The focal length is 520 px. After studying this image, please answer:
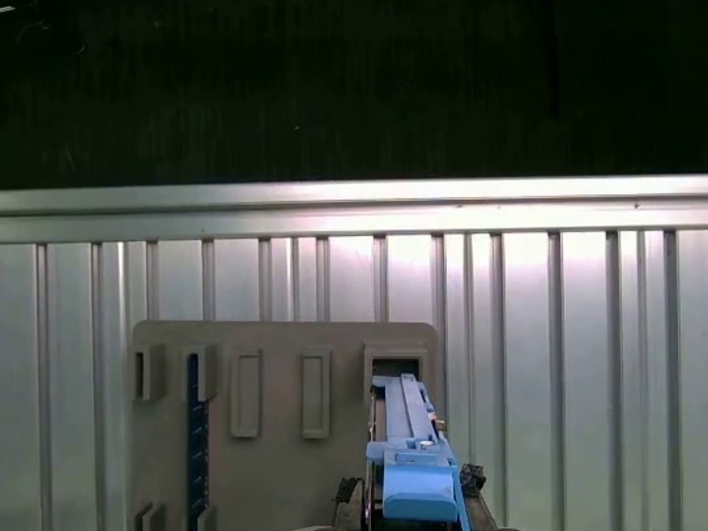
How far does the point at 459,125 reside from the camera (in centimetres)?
116.0

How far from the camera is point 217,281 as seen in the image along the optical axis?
359mm

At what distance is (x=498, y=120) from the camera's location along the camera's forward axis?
3.787ft

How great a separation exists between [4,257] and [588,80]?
3.834 ft

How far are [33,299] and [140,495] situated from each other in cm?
15.5

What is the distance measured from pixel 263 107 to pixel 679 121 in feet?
3.083

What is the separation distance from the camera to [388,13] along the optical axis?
3.880 feet

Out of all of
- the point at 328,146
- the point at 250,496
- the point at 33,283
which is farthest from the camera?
the point at 328,146

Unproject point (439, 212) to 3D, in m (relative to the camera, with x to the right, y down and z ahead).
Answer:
(0.058, -0.036, 0.352)

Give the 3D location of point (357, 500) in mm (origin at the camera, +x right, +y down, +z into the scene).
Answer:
(1, 62, 135)

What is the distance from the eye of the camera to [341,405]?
0.341 metres

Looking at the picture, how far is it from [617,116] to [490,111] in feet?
0.933

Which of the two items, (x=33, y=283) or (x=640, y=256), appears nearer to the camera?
(x=640, y=256)

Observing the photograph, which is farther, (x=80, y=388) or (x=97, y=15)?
(x=97, y=15)

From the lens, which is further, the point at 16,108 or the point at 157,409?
the point at 16,108

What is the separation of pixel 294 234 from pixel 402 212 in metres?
0.075

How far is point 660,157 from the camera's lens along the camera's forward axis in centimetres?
112.8

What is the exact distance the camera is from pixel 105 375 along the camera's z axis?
0.361m

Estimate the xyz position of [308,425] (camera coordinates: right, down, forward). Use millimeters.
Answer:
(-29, 106, 338)

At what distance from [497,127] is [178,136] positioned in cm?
72.4

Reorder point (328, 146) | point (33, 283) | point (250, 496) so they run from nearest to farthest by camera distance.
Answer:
1. point (250, 496)
2. point (33, 283)
3. point (328, 146)

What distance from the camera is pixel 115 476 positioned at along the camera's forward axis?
359mm

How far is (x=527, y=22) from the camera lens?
3.803ft
